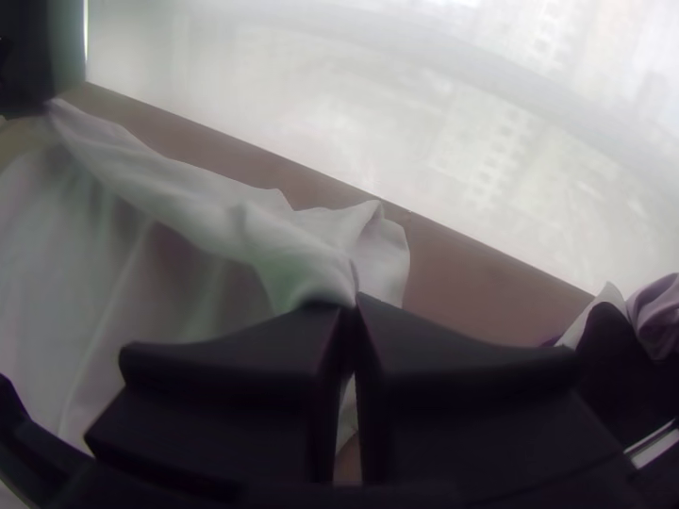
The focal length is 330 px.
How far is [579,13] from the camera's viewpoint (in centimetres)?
25.2

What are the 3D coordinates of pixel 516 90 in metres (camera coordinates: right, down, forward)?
(0.251, -0.225, 0.365)

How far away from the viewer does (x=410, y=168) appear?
0.499m

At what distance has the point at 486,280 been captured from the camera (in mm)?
322

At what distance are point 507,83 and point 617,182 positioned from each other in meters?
0.245

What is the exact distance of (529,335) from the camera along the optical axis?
28.0 centimetres

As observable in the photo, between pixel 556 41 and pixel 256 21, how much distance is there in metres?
0.477

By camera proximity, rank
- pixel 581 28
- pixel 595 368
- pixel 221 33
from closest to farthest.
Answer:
1. pixel 595 368
2. pixel 581 28
3. pixel 221 33

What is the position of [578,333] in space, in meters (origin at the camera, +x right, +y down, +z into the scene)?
(0.199, 0.074, 0.213)

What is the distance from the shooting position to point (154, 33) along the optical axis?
1.660ft

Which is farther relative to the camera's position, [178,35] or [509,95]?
[178,35]

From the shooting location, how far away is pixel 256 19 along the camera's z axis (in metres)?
0.424

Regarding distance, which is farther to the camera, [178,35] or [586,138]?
[178,35]

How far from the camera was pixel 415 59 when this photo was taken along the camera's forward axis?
1.285 feet

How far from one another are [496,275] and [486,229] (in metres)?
0.199

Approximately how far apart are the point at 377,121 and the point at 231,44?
0.309m

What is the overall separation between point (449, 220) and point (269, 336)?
1.671 feet

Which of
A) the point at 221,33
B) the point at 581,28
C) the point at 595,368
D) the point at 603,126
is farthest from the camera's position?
the point at 221,33

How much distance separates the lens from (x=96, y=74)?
0.664 m

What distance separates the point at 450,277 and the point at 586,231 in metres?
0.305

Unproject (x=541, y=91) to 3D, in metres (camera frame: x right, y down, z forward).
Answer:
(0.288, -0.223, 0.351)

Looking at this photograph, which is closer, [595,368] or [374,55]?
[595,368]

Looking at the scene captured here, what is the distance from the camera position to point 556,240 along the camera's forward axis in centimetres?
44.6
